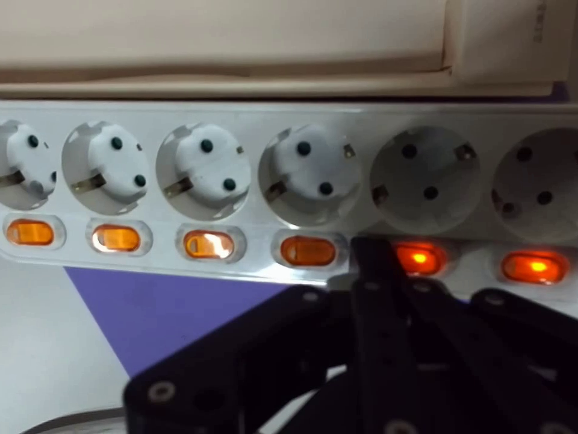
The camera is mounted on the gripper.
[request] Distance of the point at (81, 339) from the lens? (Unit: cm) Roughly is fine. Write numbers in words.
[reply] Twenty-six centimetres
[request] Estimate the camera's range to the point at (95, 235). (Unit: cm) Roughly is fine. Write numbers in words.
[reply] Nineteen centimetres
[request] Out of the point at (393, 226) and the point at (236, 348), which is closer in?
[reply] The point at (236, 348)
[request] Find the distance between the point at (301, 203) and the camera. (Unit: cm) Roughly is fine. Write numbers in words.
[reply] Eighteen centimetres
